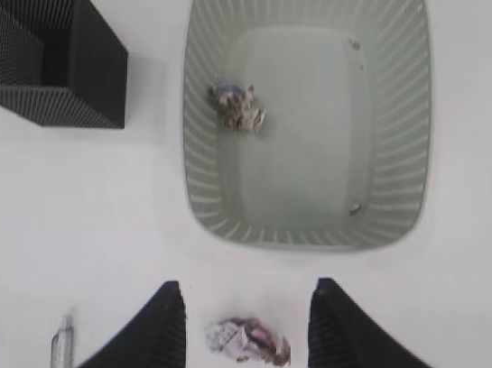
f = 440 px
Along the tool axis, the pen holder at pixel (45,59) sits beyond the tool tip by 29.7 centimeters.
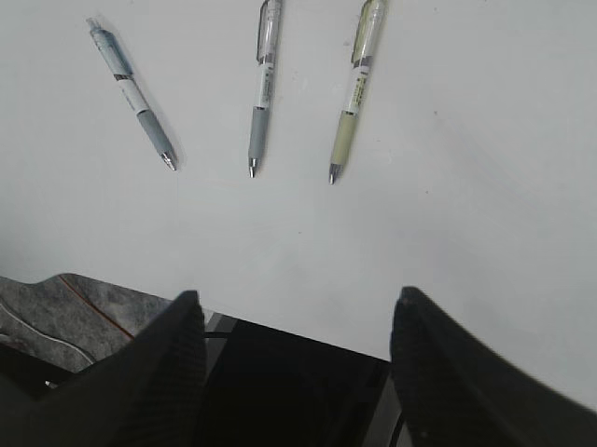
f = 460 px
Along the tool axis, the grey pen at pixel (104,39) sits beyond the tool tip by 31.7 centimeters.
